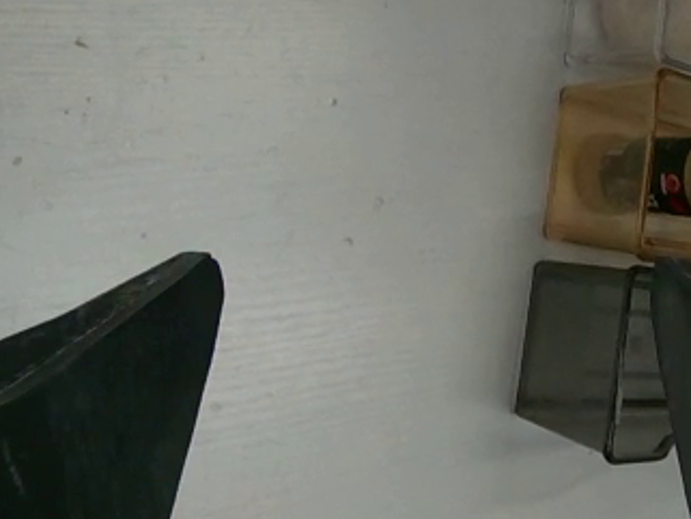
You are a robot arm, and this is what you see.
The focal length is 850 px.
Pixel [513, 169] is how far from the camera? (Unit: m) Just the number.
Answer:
0.377
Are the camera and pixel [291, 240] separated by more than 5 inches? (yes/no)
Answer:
Yes.
